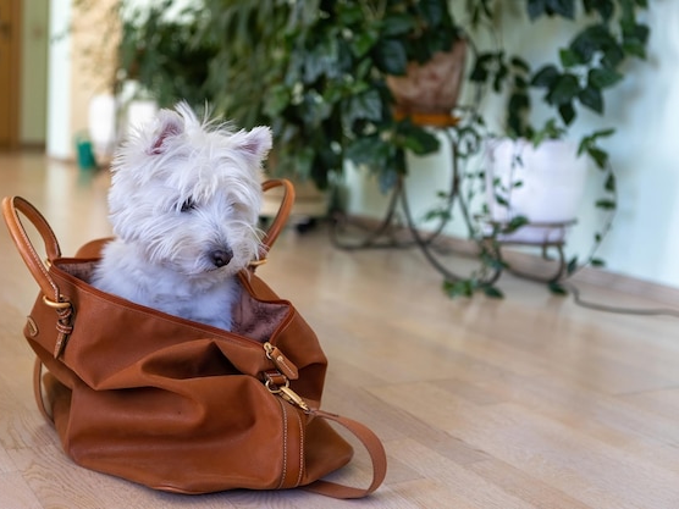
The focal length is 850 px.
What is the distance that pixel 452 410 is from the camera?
167 cm

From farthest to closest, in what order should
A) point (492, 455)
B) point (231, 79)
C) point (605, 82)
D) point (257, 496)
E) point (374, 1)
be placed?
point (231, 79)
point (374, 1)
point (605, 82)
point (492, 455)
point (257, 496)

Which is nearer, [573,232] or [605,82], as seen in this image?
[605,82]

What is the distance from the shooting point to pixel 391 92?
121 inches

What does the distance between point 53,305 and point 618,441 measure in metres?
1.03

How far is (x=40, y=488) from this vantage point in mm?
1180

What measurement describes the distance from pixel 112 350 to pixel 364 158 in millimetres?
1786

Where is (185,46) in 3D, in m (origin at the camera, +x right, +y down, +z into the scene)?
(-0.82, -1.11, 4.55)

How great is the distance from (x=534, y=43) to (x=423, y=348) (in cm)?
173

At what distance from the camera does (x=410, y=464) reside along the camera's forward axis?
1.38 metres

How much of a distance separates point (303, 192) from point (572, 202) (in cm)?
157

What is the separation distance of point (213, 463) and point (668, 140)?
2.25 metres

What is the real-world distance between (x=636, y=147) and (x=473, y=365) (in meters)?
1.39

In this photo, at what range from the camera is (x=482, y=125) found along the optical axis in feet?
9.56

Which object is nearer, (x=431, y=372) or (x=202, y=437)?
(x=202, y=437)

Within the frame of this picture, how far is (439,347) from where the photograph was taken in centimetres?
215

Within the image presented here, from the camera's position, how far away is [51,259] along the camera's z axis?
1393 millimetres

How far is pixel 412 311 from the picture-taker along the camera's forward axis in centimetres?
254

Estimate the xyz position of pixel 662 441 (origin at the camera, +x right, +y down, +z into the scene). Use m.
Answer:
(0.61, 0.35, 1.60)

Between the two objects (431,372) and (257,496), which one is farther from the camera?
(431,372)

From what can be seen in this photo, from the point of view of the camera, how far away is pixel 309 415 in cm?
125

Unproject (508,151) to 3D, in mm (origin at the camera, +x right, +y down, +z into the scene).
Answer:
(547, -332, 2760)

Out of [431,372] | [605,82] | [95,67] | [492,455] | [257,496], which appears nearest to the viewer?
[257,496]
